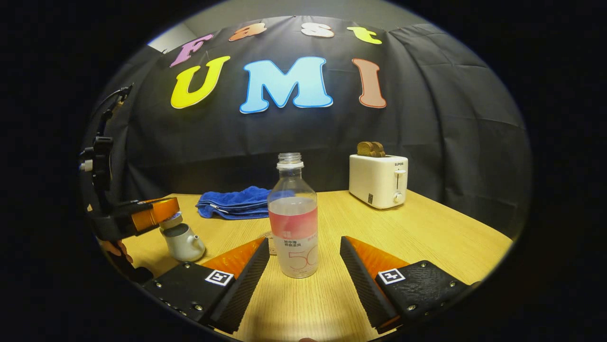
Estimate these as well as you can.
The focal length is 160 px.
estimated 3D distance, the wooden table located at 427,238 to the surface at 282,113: 60.8 cm.
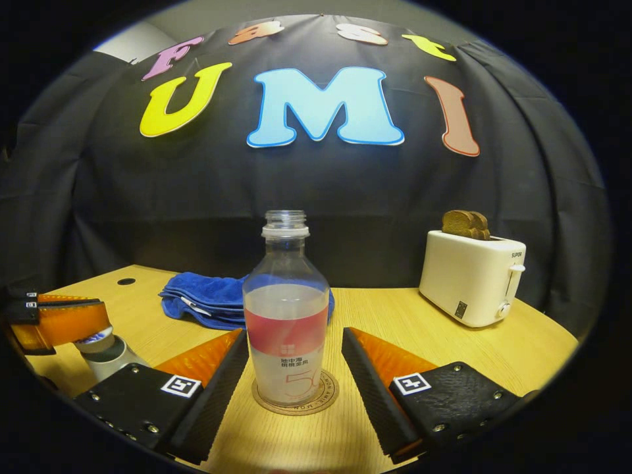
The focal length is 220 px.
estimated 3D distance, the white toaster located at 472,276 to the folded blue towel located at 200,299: 43.6 cm.
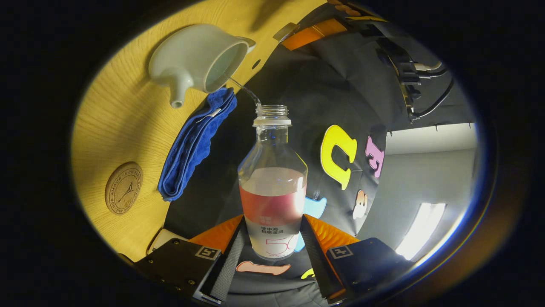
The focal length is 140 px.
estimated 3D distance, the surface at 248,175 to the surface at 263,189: 1.6 cm.
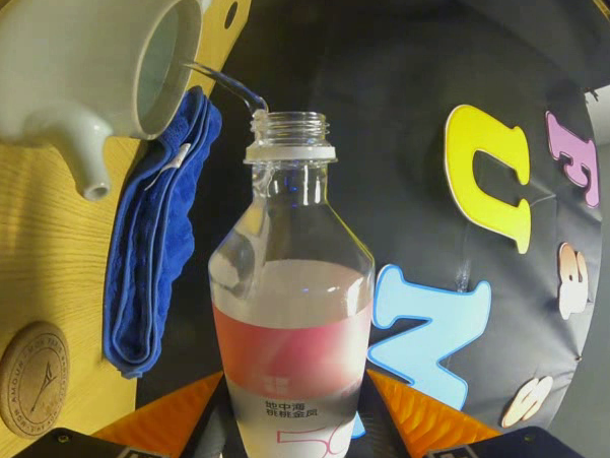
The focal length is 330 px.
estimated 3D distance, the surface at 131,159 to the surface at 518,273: 77.1 cm.
